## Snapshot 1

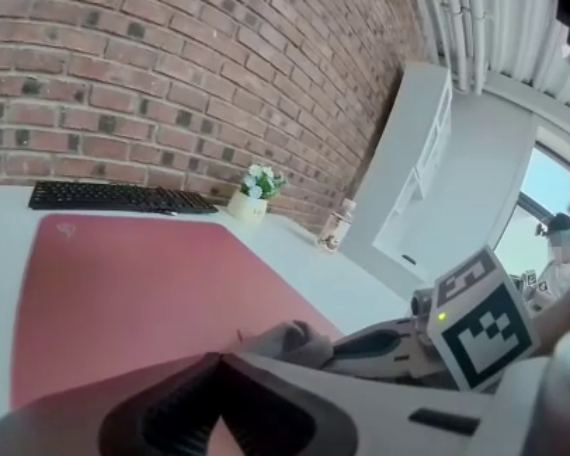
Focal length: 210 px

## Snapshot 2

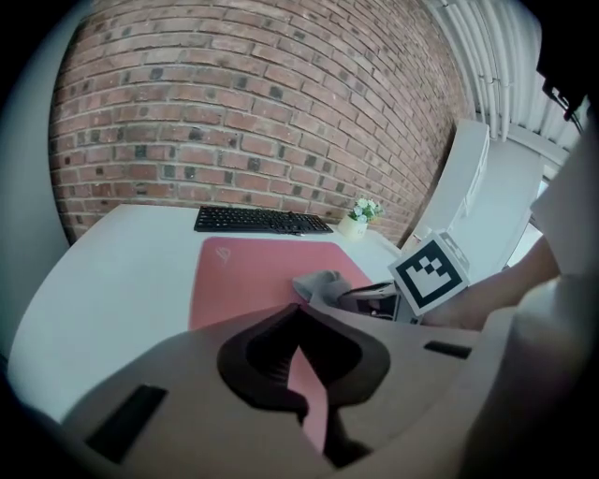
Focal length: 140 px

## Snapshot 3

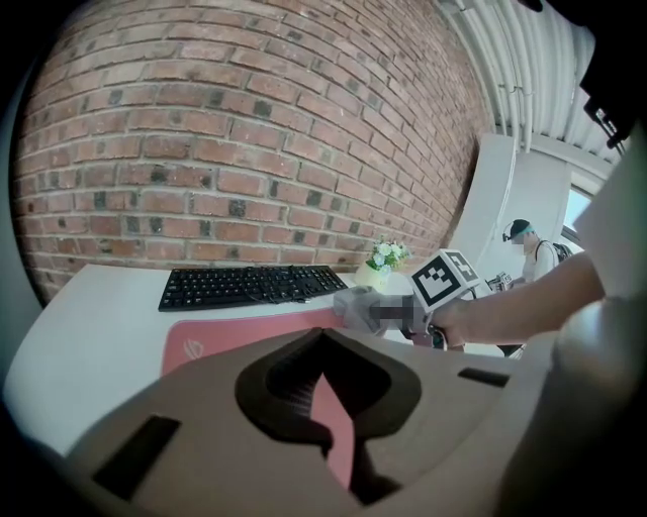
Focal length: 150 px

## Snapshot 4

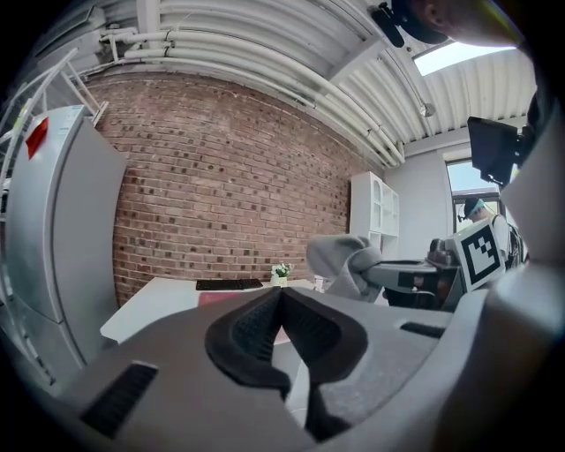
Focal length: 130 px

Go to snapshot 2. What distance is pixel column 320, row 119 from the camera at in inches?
15.6 in
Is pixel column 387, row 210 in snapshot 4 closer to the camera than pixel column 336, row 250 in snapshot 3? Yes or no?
no
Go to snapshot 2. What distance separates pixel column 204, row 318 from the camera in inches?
6.2 in
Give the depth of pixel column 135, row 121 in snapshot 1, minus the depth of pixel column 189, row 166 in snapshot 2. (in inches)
2.8 in
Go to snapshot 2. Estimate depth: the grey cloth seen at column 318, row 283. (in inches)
9.5 in
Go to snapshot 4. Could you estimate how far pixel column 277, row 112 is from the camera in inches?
44.0 in
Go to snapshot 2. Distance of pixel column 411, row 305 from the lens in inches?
4.4 in
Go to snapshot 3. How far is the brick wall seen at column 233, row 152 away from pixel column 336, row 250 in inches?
16.4 in
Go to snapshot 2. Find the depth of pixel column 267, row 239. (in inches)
14.5 in
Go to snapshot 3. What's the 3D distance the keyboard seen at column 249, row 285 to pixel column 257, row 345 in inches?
10.5 in
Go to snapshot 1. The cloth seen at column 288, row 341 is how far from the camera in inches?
7.8 in
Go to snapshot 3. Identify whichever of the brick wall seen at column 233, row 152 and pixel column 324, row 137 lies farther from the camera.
pixel column 324, row 137
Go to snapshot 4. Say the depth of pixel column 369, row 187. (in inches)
50.1 in
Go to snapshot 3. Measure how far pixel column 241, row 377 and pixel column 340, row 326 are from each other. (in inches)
11.5 in
